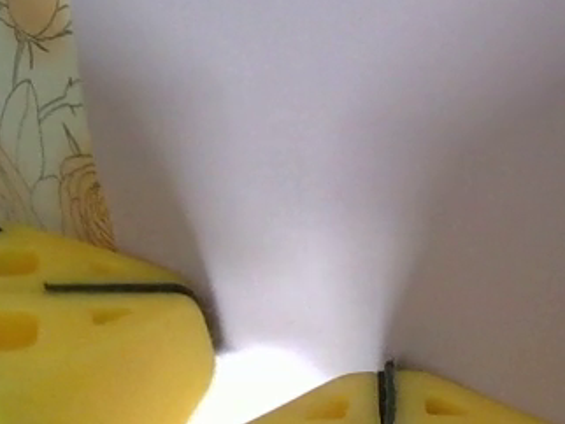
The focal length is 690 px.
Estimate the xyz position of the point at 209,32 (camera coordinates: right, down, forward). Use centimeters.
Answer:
(-1.0, -2.4, 9.1)

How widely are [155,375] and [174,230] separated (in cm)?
2.2

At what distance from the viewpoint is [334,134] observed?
85 mm

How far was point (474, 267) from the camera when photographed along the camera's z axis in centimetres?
8.0

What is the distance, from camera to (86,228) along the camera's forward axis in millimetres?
126

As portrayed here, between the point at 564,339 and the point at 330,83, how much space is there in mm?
41

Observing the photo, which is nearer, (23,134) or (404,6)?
(404,6)

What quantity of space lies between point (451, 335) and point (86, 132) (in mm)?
67

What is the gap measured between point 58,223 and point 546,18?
0.096 m

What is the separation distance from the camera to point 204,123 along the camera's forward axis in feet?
0.323

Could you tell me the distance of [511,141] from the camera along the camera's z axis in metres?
0.072

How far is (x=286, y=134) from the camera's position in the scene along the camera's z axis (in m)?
0.090

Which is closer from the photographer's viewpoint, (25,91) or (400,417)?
(400,417)

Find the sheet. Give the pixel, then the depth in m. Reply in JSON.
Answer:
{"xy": [444, 62], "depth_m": 0.073}

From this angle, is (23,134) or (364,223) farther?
(23,134)

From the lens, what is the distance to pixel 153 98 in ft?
0.339

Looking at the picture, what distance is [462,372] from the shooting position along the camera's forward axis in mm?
87

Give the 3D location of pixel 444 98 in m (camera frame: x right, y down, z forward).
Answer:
(0.018, -0.013, 0.074)
